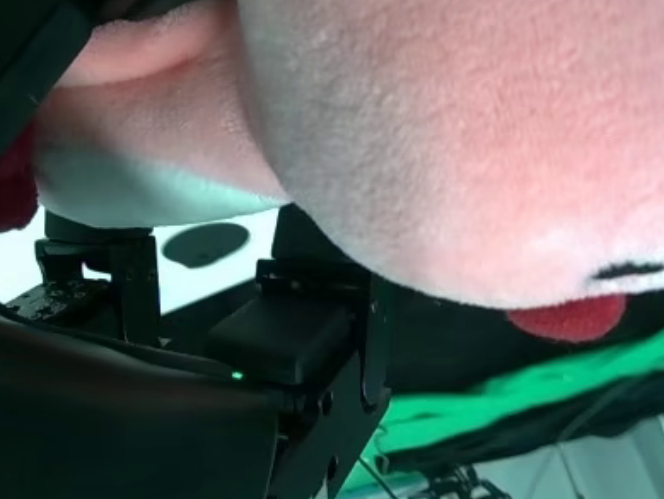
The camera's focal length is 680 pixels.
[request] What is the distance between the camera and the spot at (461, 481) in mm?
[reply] 1428 mm
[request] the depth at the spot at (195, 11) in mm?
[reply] 83 mm
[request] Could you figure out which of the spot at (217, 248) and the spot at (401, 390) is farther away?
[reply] the spot at (401, 390)
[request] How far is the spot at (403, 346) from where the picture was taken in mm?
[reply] 811 mm
